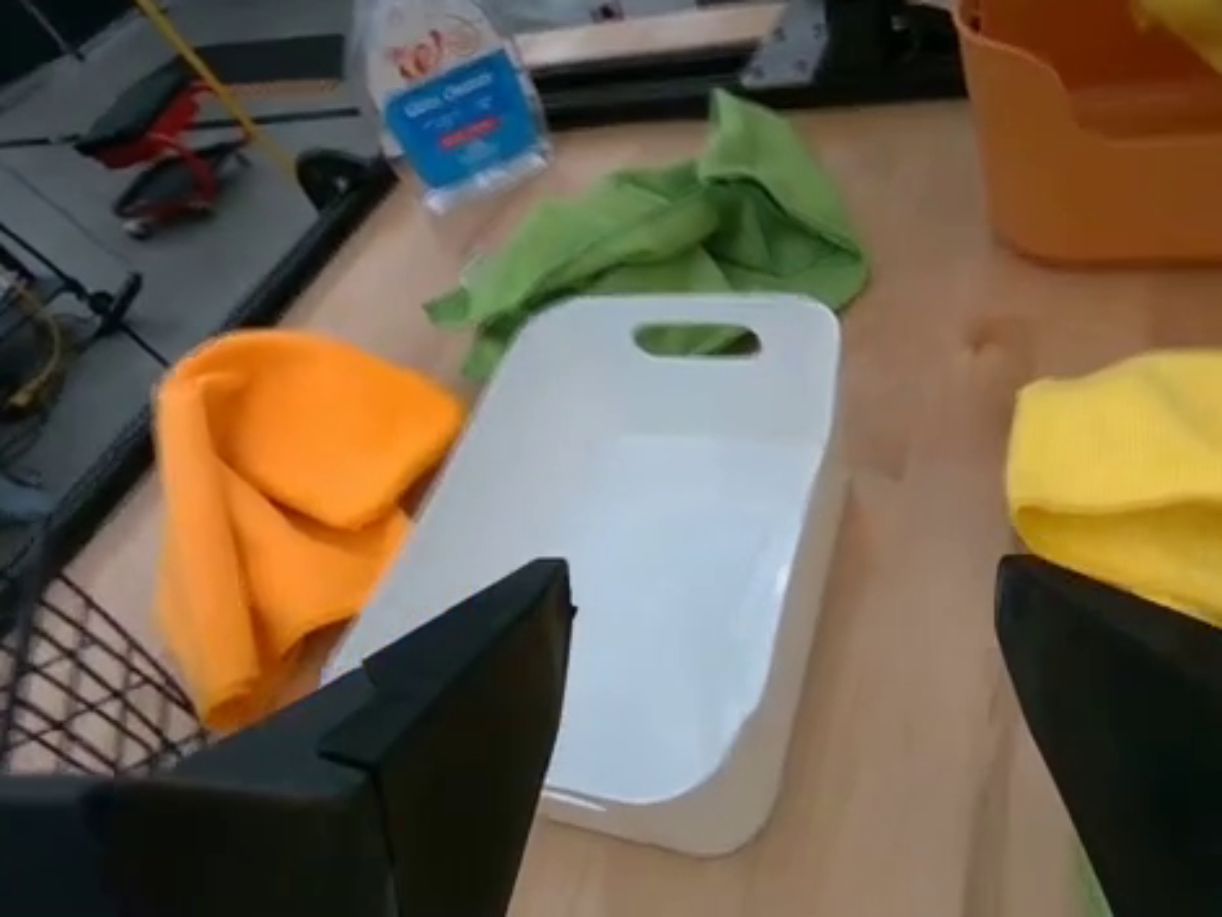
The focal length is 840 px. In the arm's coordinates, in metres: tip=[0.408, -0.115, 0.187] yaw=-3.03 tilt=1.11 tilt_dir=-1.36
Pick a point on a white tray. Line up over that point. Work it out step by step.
White tray: pixel (640, 581)
Going straight down, the gripper lands: below the image
Offset right in the image ≈ -0.076 m
Offset up in the image ≈ 0.145 m
Image right, in the arm's axes = (cos(yaw), sin(yaw)) = (cos(-3.03), sin(-3.03)) = (-0.994, -0.111)
Image up, in the arm's axes = (-sin(yaw), cos(yaw)) = (0.111, -0.994)
Move = offset right × image right + offset up × image up = -0.076 × (-0.994, -0.111) + 0.145 × (0.111, -0.994) = (0.092, -0.136) m
Goal = tip + move = (0.408, -0.115) + (0.092, -0.136) = (0.500, -0.251) m
Length of the move = √(0.092² + (-0.136)²) = 0.164 m
Lined up already (within 0.02 m)? 0.164 ≥ 0.02, so no
